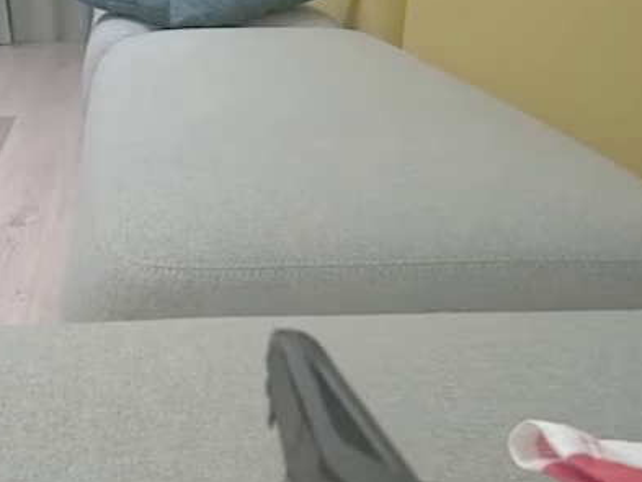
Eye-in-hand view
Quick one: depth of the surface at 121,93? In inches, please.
Depth: 43.8 in.
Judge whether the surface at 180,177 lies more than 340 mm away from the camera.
yep
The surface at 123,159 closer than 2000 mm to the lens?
yep
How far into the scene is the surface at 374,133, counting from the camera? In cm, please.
I'd say 87.9 cm.
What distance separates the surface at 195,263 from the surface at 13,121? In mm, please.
Just about 1815 mm.
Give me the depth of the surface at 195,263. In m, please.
That's 0.638 m.
